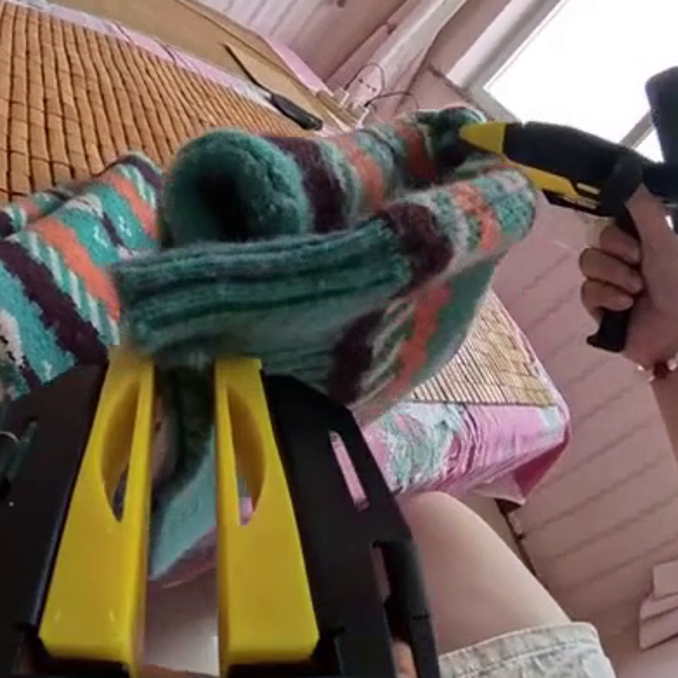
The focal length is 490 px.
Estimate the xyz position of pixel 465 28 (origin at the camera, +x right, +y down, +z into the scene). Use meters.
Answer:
(0.754, -1.590, 2.287)

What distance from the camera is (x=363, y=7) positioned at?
2327 millimetres

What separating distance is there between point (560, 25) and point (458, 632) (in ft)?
9.304

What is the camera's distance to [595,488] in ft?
5.913

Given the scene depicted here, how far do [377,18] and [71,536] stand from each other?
297.5 cm

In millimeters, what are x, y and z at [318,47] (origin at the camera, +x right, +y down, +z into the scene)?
(-32, -1574, 2413)

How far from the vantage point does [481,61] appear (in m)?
2.388

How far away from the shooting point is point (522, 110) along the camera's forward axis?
7.681ft

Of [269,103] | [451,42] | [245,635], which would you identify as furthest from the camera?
[451,42]

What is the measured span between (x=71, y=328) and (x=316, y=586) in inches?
11.72

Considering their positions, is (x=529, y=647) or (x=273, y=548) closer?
(x=273, y=548)

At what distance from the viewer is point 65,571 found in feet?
0.196

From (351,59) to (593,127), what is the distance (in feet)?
4.250

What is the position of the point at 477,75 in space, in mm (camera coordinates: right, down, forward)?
(816, -1386, 2429)

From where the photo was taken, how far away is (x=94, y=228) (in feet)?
1.196

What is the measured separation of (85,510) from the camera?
69 millimetres

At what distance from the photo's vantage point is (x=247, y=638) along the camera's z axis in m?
0.061

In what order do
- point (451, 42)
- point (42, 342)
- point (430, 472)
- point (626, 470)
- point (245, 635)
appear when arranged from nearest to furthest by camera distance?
point (245, 635) → point (42, 342) → point (430, 472) → point (626, 470) → point (451, 42)

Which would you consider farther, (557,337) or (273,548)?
(557,337)

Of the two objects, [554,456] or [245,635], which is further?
[554,456]

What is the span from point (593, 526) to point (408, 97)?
220.0cm

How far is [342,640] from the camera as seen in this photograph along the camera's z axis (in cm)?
6.3

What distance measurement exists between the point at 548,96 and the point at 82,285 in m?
2.608
